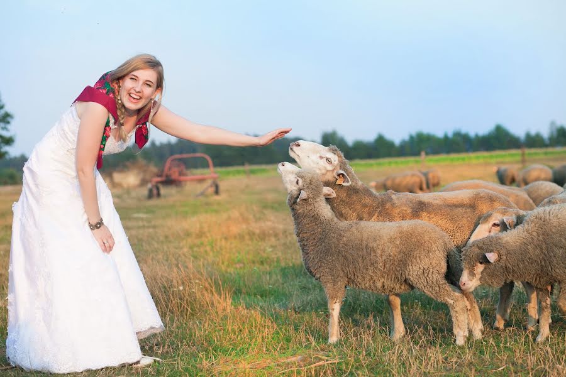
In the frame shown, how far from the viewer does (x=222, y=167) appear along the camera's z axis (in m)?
62.3

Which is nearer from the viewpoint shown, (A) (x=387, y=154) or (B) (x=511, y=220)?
(B) (x=511, y=220)

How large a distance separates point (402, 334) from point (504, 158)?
51878 mm

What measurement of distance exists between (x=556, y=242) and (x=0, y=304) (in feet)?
20.0

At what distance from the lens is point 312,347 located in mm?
4828

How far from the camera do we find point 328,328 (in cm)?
541

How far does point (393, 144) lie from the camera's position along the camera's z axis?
7575 cm

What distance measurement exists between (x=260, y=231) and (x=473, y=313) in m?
7.37

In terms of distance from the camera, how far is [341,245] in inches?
200

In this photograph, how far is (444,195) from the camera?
5.91 meters

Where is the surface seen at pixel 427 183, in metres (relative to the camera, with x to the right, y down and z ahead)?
(6.44, -0.21, 24.53)

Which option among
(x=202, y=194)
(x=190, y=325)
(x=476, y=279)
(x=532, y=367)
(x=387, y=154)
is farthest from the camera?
(x=387, y=154)

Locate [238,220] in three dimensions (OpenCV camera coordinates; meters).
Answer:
(-1.11, 0.80, 13.60)

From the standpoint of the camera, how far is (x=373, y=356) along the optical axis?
4.49 meters

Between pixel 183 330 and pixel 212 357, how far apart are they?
1.13 meters

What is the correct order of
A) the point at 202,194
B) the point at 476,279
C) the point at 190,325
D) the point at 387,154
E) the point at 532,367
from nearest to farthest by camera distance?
the point at 532,367 → the point at 476,279 → the point at 190,325 → the point at 202,194 → the point at 387,154

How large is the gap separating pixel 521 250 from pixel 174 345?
3255mm

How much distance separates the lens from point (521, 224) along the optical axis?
4988 millimetres

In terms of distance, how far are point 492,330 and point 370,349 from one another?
146 centimetres

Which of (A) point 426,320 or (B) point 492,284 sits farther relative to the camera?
(A) point 426,320

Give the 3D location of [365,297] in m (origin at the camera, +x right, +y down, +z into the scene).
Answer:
(1.03, 1.36, 6.88)

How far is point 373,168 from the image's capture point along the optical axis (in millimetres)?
51750

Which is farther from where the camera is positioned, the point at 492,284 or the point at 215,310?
the point at 215,310
